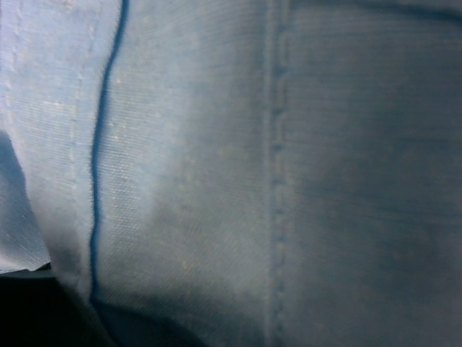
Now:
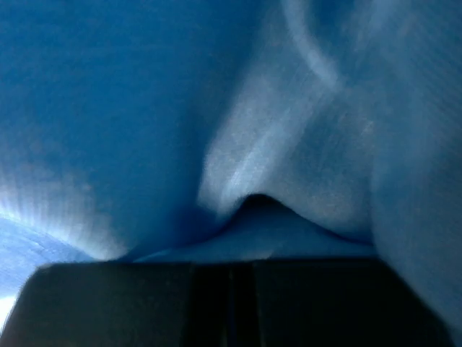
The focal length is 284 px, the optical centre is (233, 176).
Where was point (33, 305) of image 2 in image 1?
on the gripper
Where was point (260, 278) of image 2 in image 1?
on the gripper
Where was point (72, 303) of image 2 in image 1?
on the gripper
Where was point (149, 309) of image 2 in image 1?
on the gripper
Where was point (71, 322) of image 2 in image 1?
on the gripper
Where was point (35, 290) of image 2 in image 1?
on the gripper
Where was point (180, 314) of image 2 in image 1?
on the gripper
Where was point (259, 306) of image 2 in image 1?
on the gripper
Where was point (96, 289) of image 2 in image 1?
on the gripper
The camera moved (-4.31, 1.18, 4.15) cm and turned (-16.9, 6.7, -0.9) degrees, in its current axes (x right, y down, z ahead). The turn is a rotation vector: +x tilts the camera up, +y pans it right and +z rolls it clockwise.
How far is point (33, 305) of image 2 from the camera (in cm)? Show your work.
In image 1: it moves with the camera, so can't triangulate
Depth ~ 3.1 cm
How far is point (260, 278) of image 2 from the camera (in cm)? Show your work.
In image 1: it moves with the camera, so can't triangulate
Depth ~ 3.3 cm
